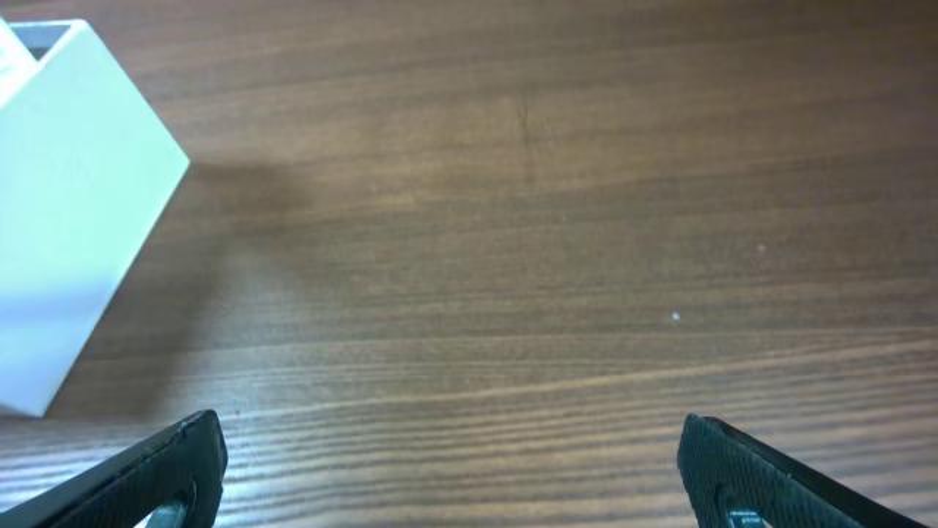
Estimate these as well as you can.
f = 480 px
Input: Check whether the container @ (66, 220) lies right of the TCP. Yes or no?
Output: no
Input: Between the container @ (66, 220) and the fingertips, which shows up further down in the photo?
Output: the fingertips
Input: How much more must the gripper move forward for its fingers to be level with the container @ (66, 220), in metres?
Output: 0.159 metres
